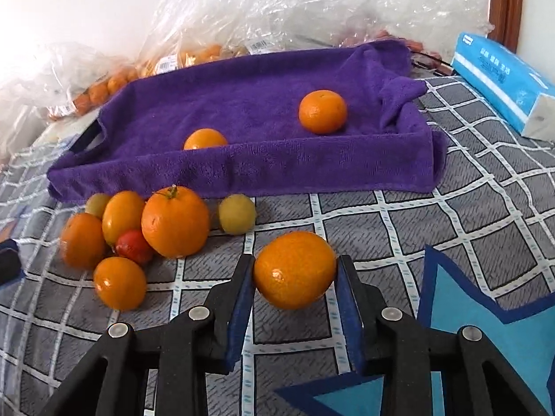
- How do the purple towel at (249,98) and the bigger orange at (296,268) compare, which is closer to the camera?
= bigger orange
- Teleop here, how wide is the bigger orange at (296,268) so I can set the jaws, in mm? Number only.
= 33
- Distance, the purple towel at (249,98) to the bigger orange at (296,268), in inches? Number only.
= 9.1
